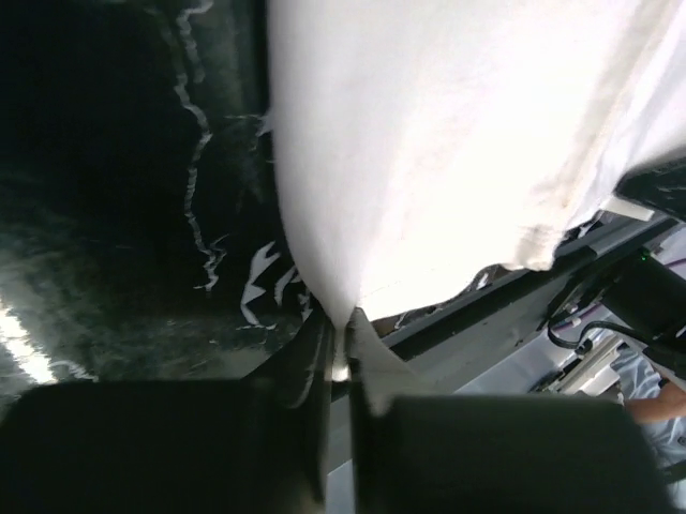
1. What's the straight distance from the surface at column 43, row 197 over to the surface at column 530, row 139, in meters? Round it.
0.15 m.
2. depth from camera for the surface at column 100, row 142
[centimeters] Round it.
7 cm.
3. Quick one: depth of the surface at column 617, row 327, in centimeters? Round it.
39 cm.
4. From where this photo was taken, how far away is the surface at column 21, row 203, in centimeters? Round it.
7 cm.
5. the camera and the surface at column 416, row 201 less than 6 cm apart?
Nope.
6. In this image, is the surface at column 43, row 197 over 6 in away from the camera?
Nope.
